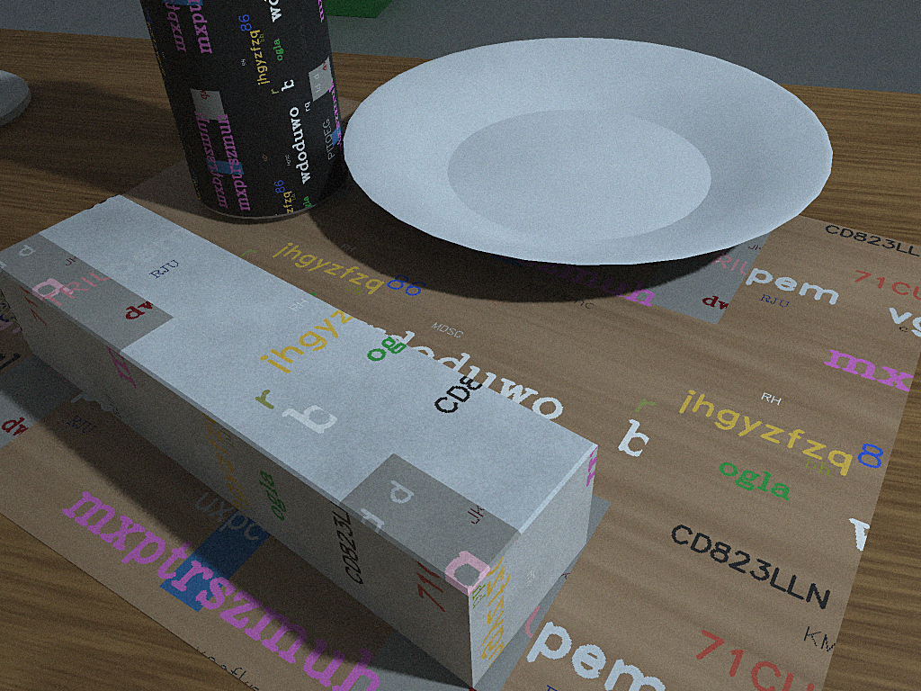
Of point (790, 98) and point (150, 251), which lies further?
point (790, 98)

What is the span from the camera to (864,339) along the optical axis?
261 mm

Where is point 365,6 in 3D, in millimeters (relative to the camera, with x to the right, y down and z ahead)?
(-348, -1241, 2897)

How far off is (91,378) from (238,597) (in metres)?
0.088

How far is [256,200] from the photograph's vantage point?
0.316m

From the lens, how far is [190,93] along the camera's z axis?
29.0 cm

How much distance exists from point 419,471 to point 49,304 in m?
0.126

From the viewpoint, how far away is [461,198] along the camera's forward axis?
328mm

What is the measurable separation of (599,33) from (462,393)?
9.210 feet

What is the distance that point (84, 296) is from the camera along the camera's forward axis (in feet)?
0.743

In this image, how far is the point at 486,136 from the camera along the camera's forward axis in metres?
0.369

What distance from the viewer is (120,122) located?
403 millimetres

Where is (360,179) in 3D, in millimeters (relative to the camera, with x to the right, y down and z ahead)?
(-39, -64, 305)

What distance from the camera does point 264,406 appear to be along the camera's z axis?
7.52 inches

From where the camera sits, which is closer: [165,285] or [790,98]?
[165,285]

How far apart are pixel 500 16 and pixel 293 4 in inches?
111.64

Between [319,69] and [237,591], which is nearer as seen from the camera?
[237,591]
